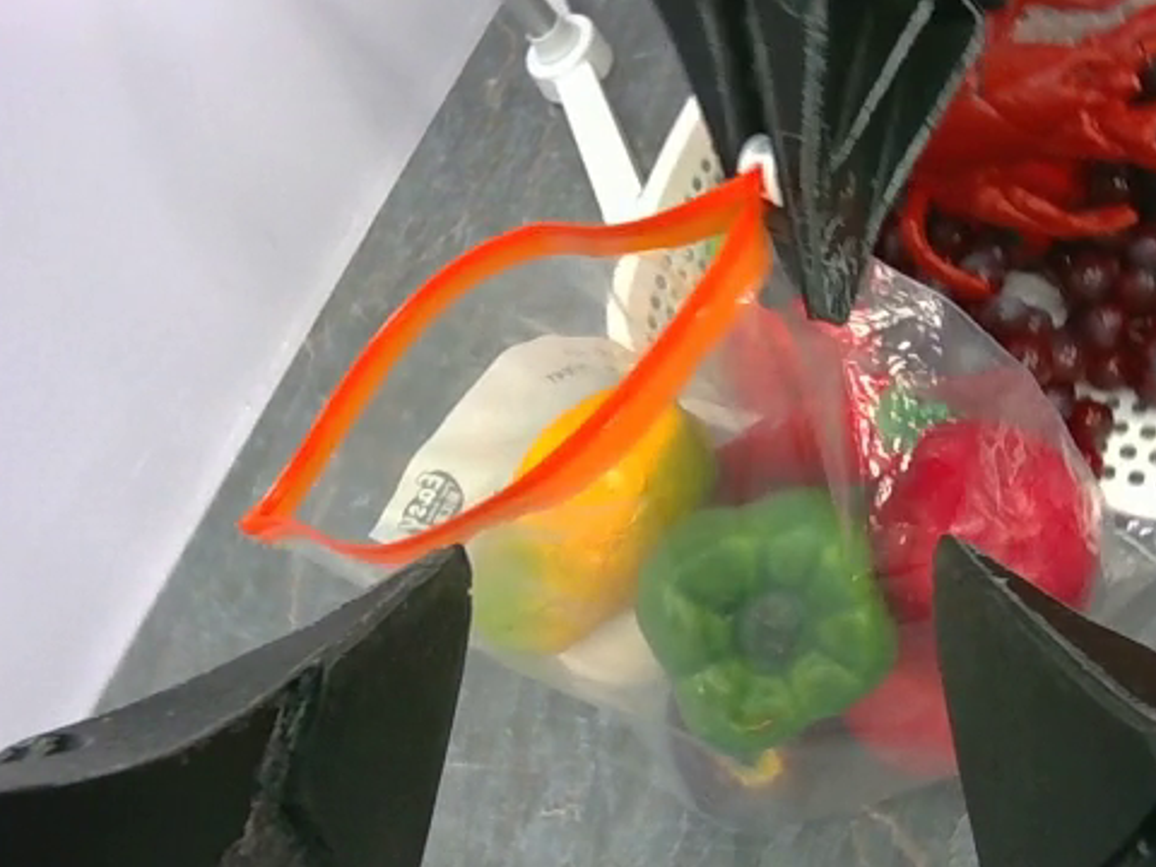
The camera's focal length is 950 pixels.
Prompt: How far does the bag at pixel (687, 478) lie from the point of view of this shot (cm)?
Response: ~30.5 centimeters

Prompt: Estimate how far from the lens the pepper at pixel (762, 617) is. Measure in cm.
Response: ~26.8 centimeters

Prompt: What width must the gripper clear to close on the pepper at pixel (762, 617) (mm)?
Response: ~65 millimeters

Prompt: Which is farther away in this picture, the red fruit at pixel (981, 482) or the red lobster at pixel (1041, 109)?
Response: the red lobster

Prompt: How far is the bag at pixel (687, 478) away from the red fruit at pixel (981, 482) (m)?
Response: ~0.092 meters

